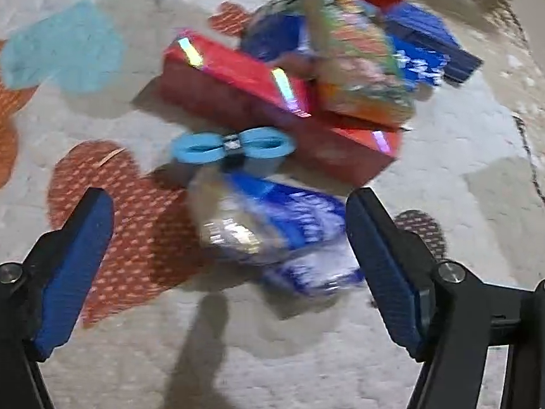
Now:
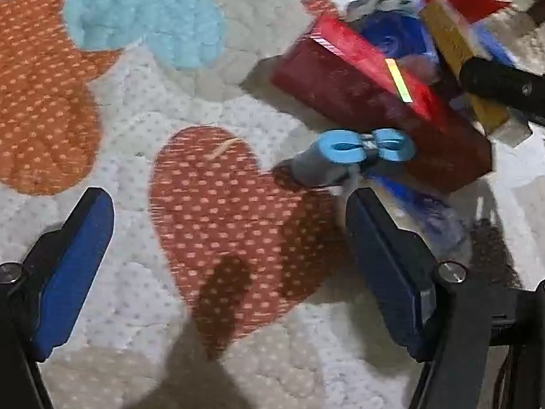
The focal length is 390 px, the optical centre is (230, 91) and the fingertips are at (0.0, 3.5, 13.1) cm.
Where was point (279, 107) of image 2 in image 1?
[167, 117]
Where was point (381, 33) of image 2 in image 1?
[262, 36]
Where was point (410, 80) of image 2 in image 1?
[291, 78]
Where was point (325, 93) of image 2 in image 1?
[208, 100]
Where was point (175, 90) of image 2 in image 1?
[75, 113]
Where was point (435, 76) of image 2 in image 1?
[309, 72]
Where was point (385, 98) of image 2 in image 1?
[246, 99]
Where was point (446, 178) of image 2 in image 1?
[346, 171]
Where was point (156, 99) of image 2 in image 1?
[60, 121]
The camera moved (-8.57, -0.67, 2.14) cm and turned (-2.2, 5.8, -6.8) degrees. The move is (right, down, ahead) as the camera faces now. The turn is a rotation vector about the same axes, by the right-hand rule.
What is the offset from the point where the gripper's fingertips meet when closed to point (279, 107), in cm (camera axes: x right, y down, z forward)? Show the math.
Same point in image 1: (167, 117)
Lens distortion: small
Corrected for the turn = (167, 117) rotated by (2.2, -5.8, 6.8) degrees = (124, 92)
Parallax in x = 124 − 279 = -155 px
Pixels from centre = 124 − 230 = -106 px
Depth = (focal length × move right − pixels from centre × move ahead) ÷ parallax = (390 × (-8.57) − (-106) × 2.14) ÷ (-155) = (-3342.3 − (-226.84)) ÷ (-155) = -3115.46 ÷ (-155) = 20.1 cm
Right of the camera = (x − centre x) × depth ÷ focal length = (279 − 230) × 20.1 ÷ 390 = 2.5 cm
Down from the camera = (y − centre y) × depth ÷ focal length = (107 − 91) × 20.1 ÷ 390 = 0.8 cm
Offset = (right, down, depth) − fingertips = (2.5, 0.8, 20.1) − (0.0, 3.5, 13.1) = (2.5, -2.7, 7.0) cm
Between the fingers? no
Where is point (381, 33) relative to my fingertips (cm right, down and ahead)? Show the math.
Same point in image 1: (262, 36)
Lens distortion: small
Corrected for the turn = (262, 36) rotated by (2.2, -5.8, 6.8) degrees = (230, 23)
Parallax in x = 230 − 381 = -151 px
Pixels from centre = 230 − 230 = 0 px
Depth = (focal length × move right − pixels from centre × move ahead) ÷ parallax = (390 × (-8.57) − 0 × 2.14) ÷ (-151) = (-3342.3 − 0) ÷ (-151) = -3342.3 ÷ (-151) = 22.1 cm
Right of the camera ≈ 9.1 cm
Down from the camera ≈ -3.5 cm
Offset = (right, down, depth) − fingertips = (9.1, -3.5, 22.1) − (0.0, 3.5, 13.1) = (9.1, -7.0, 9.0) cm
Between the fingers? no
